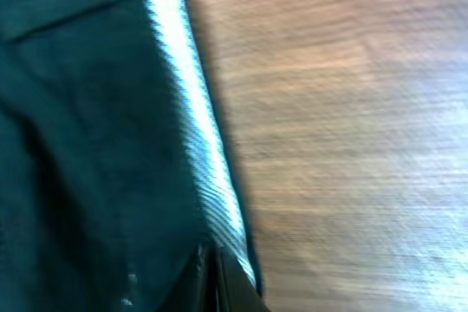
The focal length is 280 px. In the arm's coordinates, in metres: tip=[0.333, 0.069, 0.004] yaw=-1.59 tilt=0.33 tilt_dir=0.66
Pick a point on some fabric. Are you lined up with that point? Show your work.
Fabric: pixel (84, 211)
Where the gripper would land: (224, 241)
Offset right in the image ≈ -0.064 m
Offset up in the image ≈ 0.005 m
Image right, in the arm's axes = (cos(yaw), sin(yaw)) = (cos(-1.59), sin(-1.59)) = (-0.019, -1.000)
Image up, in the arm's axes = (-sin(yaw), cos(yaw)) = (1.000, -0.019)
Move = offset right * image right + offset up * image up = -0.064 * (-0.019, -1.000) + 0.005 * (1.000, -0.019) = (0.006, 0.064) m
Goal = tip + move = (0.333, 0.069) + (0.006, 0.064) = (0.339, 0.133) m
Distance to move = sqrt(0.006^2 + 0.064^2) = 0.064 m
Lined up (within 0.02 m)? 0.064 >= 0.02, so no
